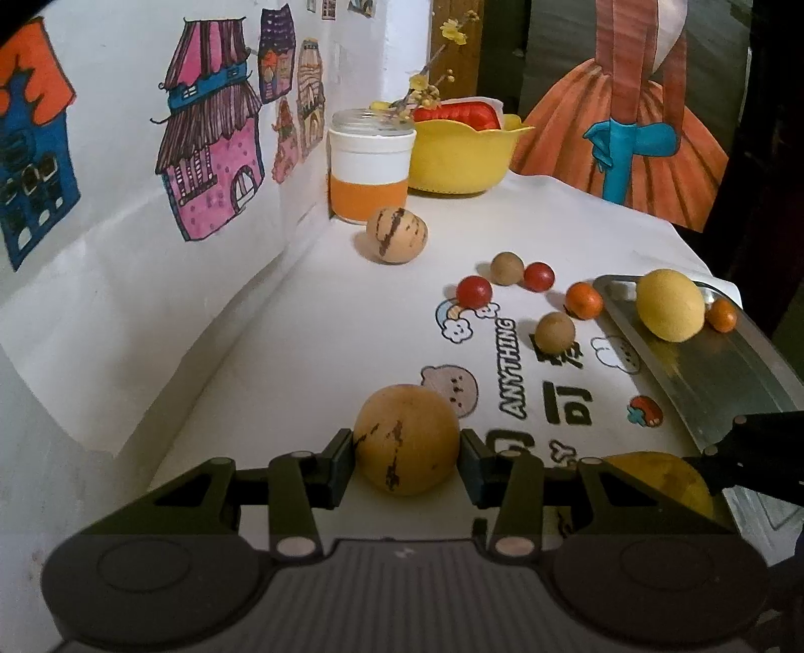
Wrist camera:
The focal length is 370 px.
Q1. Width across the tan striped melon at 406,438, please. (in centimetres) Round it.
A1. 4 centimetres

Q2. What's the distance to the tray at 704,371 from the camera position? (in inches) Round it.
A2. 9 inches

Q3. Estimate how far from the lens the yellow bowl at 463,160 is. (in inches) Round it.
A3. 15 inches

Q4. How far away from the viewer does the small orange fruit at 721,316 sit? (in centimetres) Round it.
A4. 25 centimetres

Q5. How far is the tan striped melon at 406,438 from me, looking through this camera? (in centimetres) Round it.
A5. 14 centimetres

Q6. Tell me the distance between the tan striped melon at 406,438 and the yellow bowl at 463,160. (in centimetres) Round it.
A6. 34 centimetres

